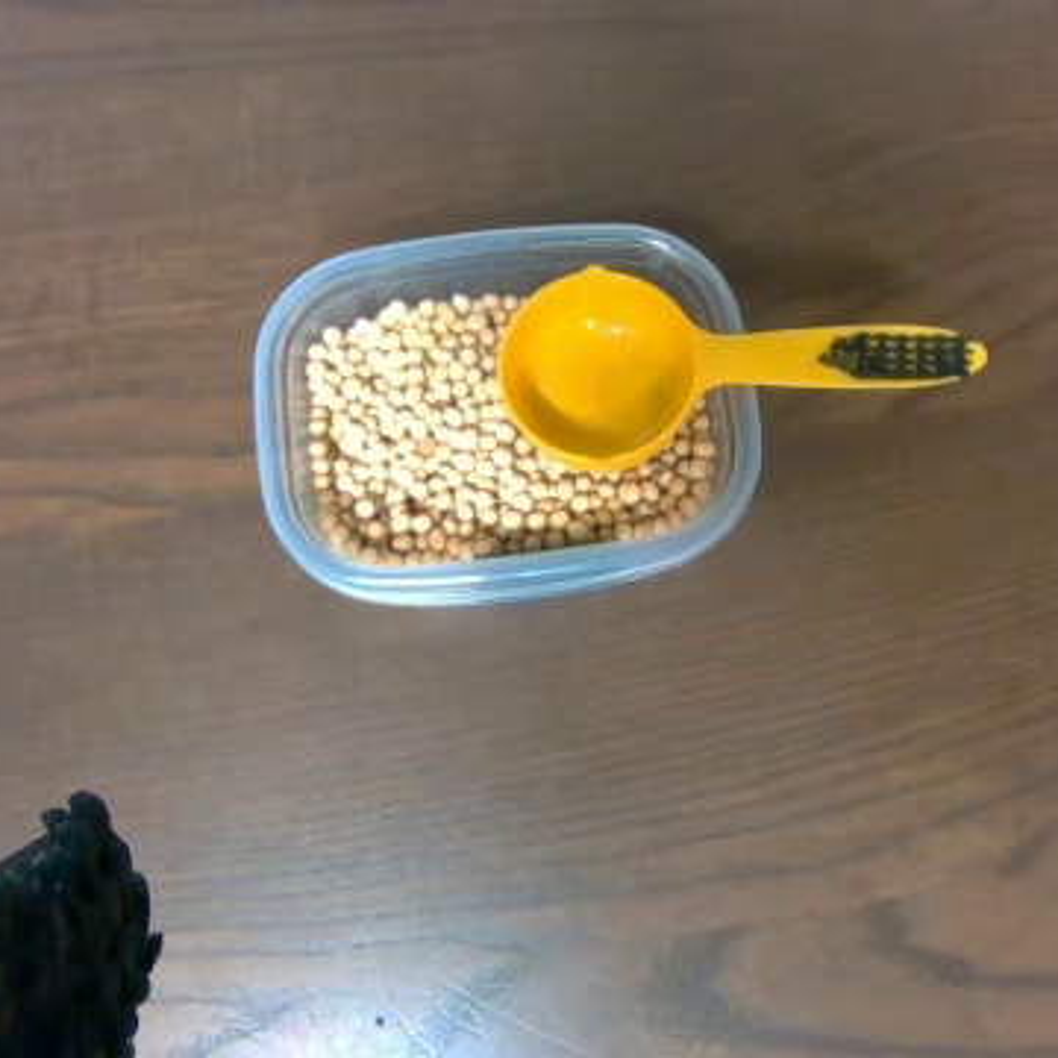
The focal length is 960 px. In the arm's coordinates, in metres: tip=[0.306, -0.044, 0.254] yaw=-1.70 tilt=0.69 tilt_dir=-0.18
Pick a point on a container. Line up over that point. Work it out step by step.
Container: pixel (480, 263)
Going straight down, the gripper lands at: (547, 804)
Offset right in the picture ≈ -0.028 m
Offset up in the picture ≈ 0.175 m
Picture right, in the arm's axes = (cos(yaw), sin(yaw)) = (cos(-1.70), sin(-1.70)) = (-0.129, -0.992)
Picture up, in the arm's axes = (-sin(yaw), cos(yaw)) = (0.992, -0.129)
Move = offset right × picture right + offset up × picture up = -0.028 × (-0.129, -0.992) + 0.175 × (0.992, -0.129) = (0.177, 0.005) m
New position = tip + move = (0.306, -0.044) + (0.177, 0.005) = (0.483, -0.039) m
Distance to move = √(0.177² + 0.005²) = 0.177 m
Lined up to begin with (within 0.02 m)? 0.177 ≥ 0.02, so no
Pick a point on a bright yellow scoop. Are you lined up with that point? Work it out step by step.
Bright yellow scoop: pixel (609, 365)
Going straight down, the gripper lands at: (547, 804)
Offset right in the picture ≈ 0.017 m
Offset up in the picture ≈ 0.143 m
Picture right, in the arm's axes = (cos(yaw), sin(yaw)) = (cos(-1.70), sin(-1.70)) = (-0.129, -0.992)
Picture up, in the arm's axes = (-sin(yaw), cos(yaw)) = (0.992, -0.129)
Move = offset right × picture right + offset up × picture up = 0.017 × (-0.129, -0.992) + 0.143 × (0.992, -0.129) = (0.140, -0.035) m
New position = tip + move = (0.306, -0.044) + (0.140, -0.035) = (0.446, -0.079) m
Distance to move = √(0.140² + (-0.035)²) = 0.144 m
Lined up (within 0.02 m)? 0.144 ≥ 0.02, so no
